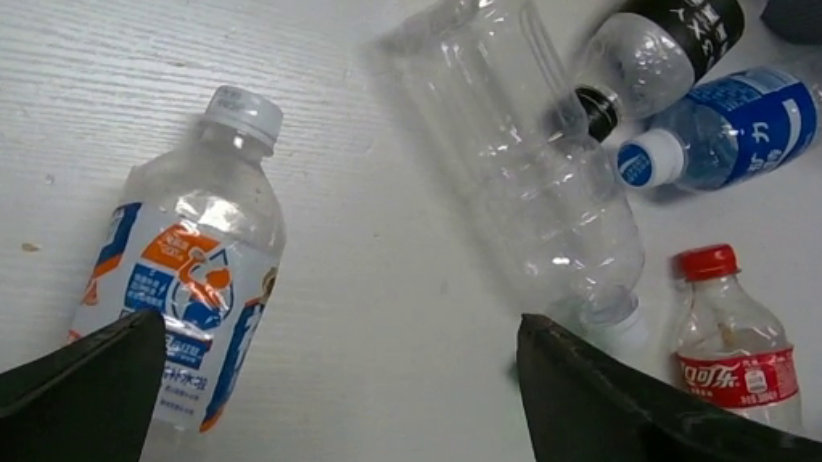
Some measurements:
1. If the blue-labelled bottle at <753, 119> gets towed away from the middle of the image, which side goes first, left or right? Return JSON.
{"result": "right"}
2. Suppose a toy car drives from the red-labelled bottle at <735, 353> straight to the photo's right side. Does it have to cross the middle of the photo? Return JSON.
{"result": "no"}
3. If this photo were rotated 90 degrees counterclockwise, would the red-labelled bottle at <735, 353> end up nearer the bottom or top? Return JSON.
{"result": "top"}
